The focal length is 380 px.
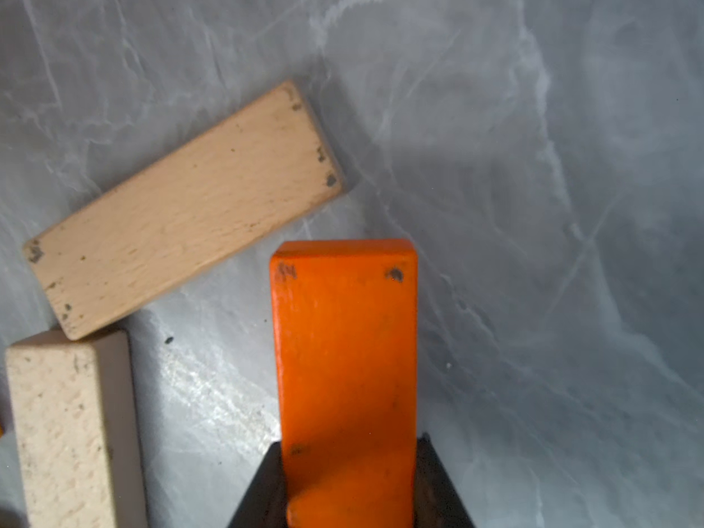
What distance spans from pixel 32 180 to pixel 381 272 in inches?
4.70

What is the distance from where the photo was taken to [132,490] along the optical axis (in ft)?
0.411

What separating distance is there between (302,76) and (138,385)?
0.105 m

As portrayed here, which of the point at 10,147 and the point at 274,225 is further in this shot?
the point at 10,147

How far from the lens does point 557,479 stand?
0.114 meters

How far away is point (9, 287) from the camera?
0.127 m

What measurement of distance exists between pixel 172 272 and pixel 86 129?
5.5 centimetres

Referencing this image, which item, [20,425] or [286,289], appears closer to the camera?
[286,289]

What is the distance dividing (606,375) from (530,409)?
2.3 centimetres

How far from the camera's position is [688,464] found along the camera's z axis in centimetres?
10.9

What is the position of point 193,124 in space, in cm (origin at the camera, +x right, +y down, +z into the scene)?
(-4.8, -3.9, 11.2)

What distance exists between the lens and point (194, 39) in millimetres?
109

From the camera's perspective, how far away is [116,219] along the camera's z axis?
4.10 inches

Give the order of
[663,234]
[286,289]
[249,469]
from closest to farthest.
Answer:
[286,289], [663,234], [249,469]

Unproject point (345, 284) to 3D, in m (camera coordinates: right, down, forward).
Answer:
(-0.001, 0.004, 0.080)

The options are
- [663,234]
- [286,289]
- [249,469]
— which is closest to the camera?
[286,289]

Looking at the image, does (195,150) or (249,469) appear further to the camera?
(249,469)

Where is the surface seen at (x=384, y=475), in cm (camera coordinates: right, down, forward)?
(0.7, 4.4, 8.6)

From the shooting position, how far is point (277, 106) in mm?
95

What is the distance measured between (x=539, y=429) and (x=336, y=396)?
2.68 inches

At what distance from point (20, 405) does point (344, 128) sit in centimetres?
12.4

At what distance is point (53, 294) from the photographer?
0.109 meters

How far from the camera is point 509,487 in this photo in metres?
0.117
